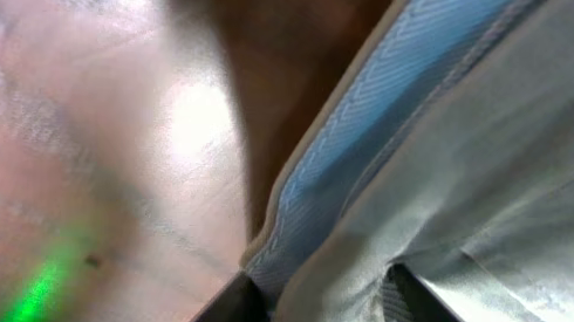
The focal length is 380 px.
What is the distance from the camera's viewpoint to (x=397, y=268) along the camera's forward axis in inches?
3.43

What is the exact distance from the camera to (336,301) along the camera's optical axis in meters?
0.09

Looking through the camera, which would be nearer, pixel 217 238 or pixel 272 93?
pixel 272 93

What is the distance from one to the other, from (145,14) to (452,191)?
0.202 feet

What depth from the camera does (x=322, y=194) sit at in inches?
2.93

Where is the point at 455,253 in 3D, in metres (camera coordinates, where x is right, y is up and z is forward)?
(0.040, -0.022, 0.087)

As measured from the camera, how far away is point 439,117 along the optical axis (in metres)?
0.06

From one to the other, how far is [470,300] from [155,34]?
0.10 m

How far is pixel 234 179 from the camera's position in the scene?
7.7 cm

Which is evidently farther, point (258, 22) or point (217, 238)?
point (217, 238)

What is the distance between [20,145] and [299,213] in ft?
0.17

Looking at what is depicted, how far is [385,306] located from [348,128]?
0.158 feet

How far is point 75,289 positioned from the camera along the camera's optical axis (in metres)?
0.11

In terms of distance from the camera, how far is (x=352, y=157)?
68 millimetres

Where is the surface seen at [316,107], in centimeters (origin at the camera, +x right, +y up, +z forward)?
(0.5, 0.9, 6.3)

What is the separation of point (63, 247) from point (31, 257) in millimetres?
11

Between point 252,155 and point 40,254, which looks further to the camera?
point 40,254

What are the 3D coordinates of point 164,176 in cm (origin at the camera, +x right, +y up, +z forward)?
(-2.4, -0.3, 7.8)

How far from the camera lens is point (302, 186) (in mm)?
73

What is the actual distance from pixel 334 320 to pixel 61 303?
80mm

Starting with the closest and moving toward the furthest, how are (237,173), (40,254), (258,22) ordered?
(258,22) < (237,173) < (40,254)

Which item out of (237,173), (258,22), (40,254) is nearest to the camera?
(258,22)

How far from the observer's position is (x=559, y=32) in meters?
0.05
